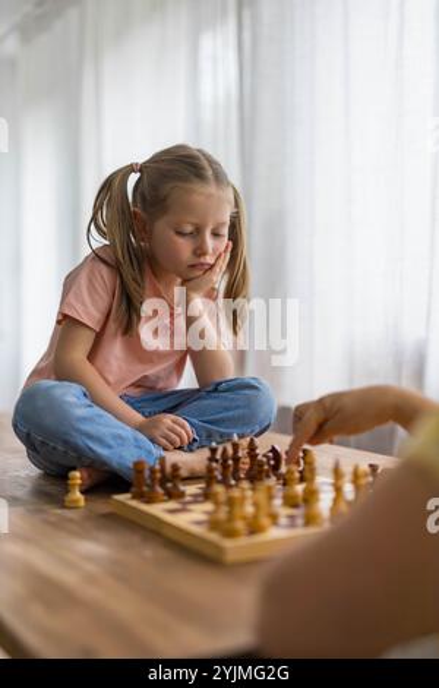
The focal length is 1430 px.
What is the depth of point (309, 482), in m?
1.68
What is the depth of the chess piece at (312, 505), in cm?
154.3
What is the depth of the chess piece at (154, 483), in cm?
166.3
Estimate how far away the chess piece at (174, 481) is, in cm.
168.1
